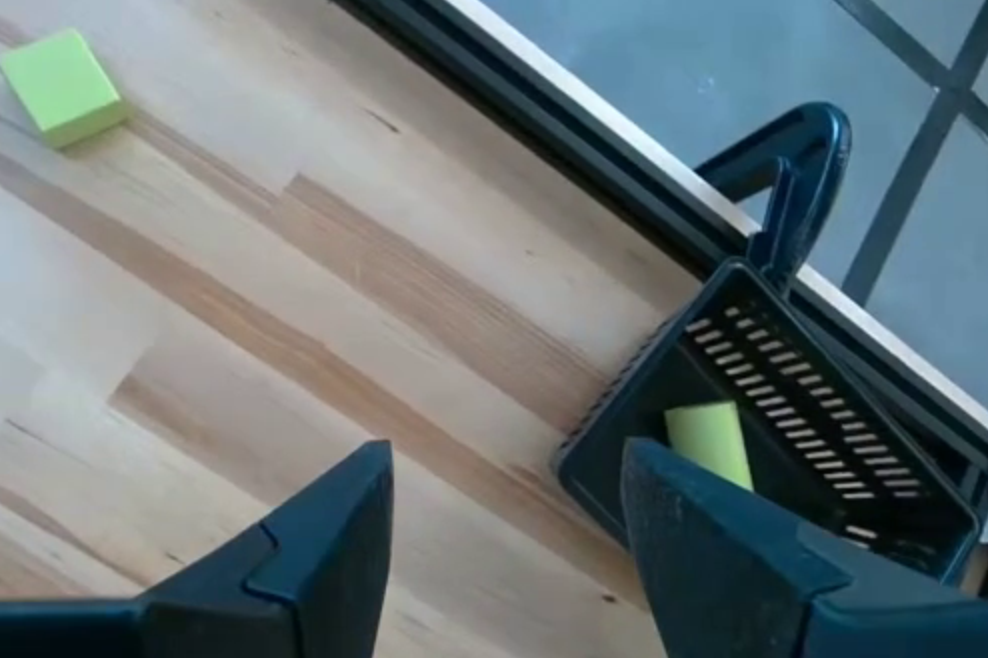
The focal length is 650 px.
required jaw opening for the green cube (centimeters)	3.0
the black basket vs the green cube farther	black basket
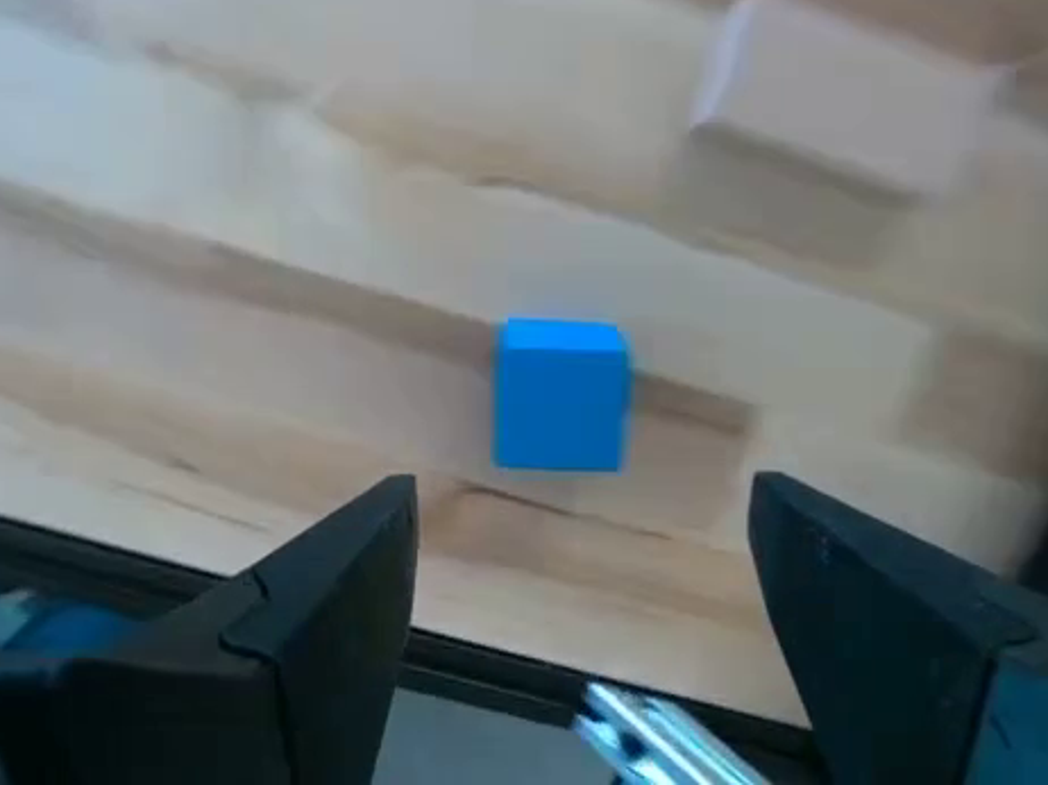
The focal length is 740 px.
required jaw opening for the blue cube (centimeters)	3.2
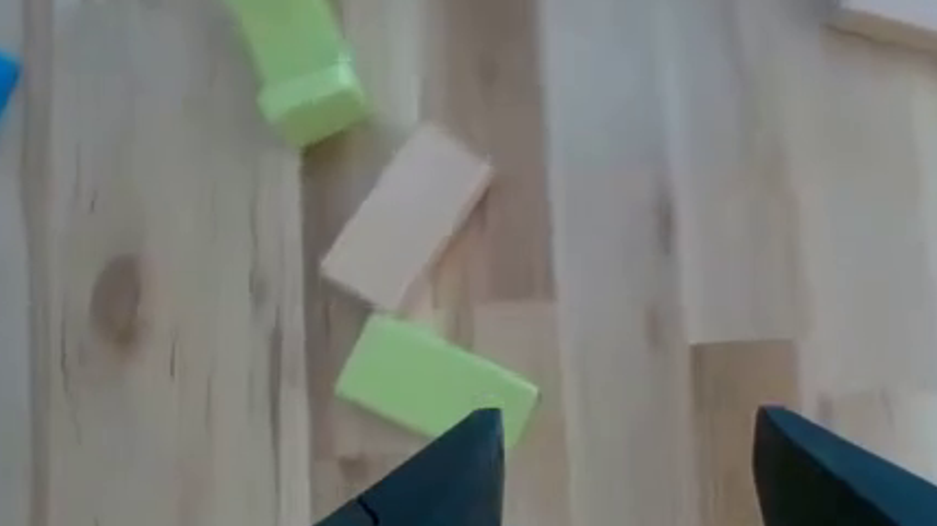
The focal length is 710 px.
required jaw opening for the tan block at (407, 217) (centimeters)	3.3
